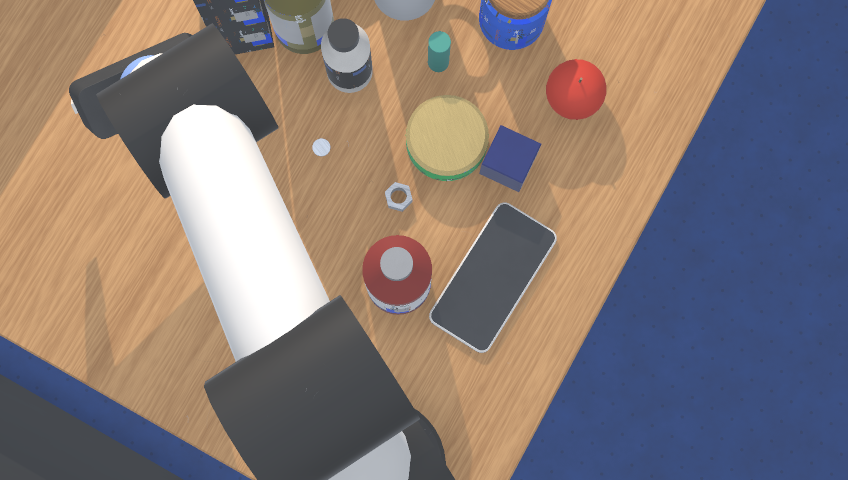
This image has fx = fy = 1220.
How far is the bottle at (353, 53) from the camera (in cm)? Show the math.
Physical size ≈ 4.6 cm
Edges: (324, 61), (370, 49)
Size in pixels = √((370 − 324)² + (61 − 49)²) = 48 px
Depth = focal length × physical size ÷ size in pixels = 1220 × 4.6 ÷ 48 = 116.9 cm
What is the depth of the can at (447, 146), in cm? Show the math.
Physical size ≈ 8.8 cm
Edges: (447, 95), (447, 180)
Size in pixels = 180 − 95 = 85 px
Depth = focal length × physical size ÷ size in pixels = 1220 × 8.8 ÷ 85 = 126.3 cm
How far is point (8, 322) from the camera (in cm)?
124.8
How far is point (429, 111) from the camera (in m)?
1.251
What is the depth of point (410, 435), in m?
1.034
